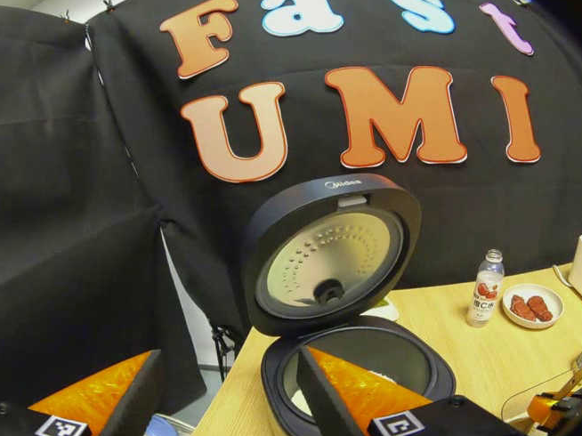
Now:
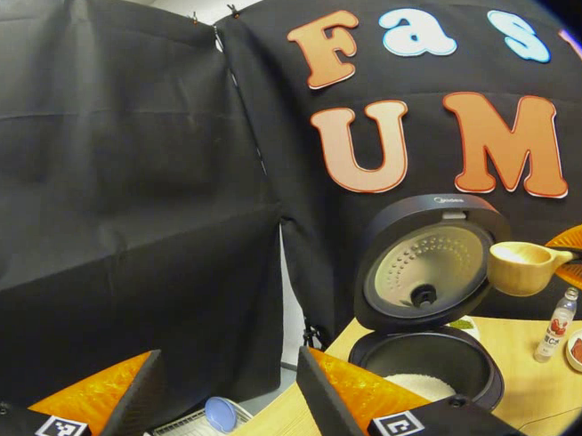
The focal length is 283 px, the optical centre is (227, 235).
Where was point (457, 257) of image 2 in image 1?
[360, 245]
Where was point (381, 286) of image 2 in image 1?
[276, 289]
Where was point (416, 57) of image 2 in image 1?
[297, 36]
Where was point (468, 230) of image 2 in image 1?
[370, 215]
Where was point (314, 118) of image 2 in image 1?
[185, 110]
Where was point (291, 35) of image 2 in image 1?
[164, 25]
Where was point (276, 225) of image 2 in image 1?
[156, 230]
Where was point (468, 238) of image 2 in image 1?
[371, 223]
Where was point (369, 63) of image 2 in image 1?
[245, 46]
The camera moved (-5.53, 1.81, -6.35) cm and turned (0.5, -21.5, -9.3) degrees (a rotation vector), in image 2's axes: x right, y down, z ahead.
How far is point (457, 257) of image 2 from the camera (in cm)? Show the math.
Match in image 1: (360, 245)
Lens distortion: too large to triangulate
Depth ≈ 29.8 cm
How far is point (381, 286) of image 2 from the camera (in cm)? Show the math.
Match in image 1: (276, 289)
Lens distortion: too large to triangulate
Depth ≈ 36.7 cm
